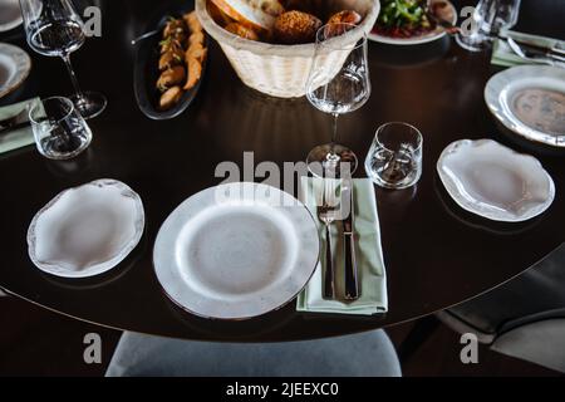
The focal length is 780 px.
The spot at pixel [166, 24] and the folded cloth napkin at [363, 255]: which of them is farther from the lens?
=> spot at pixel [166, 24]
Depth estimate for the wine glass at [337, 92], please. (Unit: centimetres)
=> 123.5
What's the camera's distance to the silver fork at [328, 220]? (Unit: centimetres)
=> 120.3
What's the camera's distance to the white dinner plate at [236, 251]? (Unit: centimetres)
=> 117.2
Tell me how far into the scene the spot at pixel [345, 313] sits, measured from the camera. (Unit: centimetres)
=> 111.0
